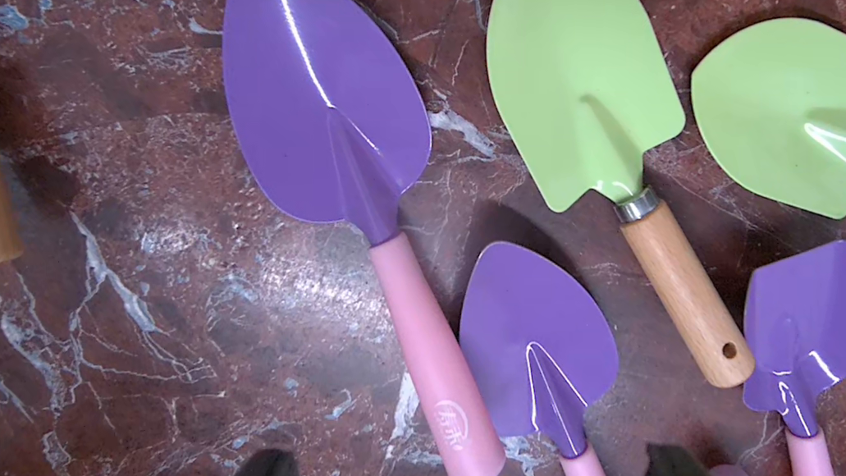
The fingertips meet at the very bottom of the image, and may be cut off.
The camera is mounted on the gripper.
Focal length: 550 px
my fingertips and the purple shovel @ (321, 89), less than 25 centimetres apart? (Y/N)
Y
